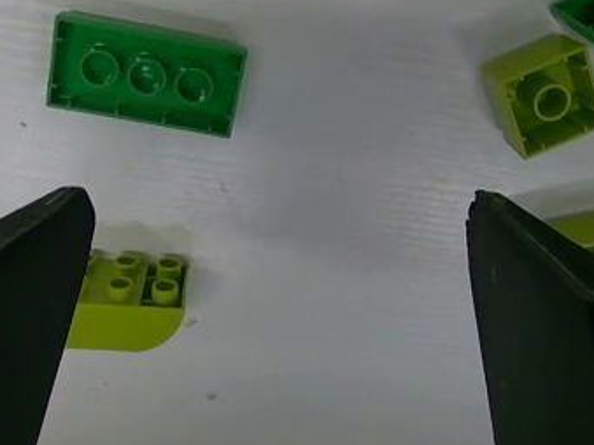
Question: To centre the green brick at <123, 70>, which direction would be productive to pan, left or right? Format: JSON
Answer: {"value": "left"}

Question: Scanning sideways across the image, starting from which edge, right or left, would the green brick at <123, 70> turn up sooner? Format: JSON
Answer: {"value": "left"}

